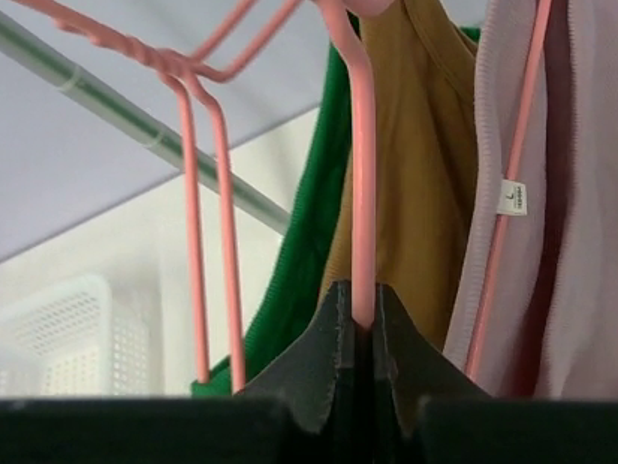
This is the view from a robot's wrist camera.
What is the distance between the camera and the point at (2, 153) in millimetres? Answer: Close to 732mm.
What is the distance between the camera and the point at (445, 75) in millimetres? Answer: Close to 283mm.
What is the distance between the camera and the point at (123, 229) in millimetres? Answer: Close to 847mm.
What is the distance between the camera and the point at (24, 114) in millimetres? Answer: Close to 675mm.
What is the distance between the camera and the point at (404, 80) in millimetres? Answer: Close to 261mm.
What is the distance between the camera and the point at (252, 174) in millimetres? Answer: Close to 752mm.
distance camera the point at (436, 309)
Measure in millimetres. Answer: Somewhere near 283mm.
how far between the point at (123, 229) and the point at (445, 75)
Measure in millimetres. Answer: 655mm
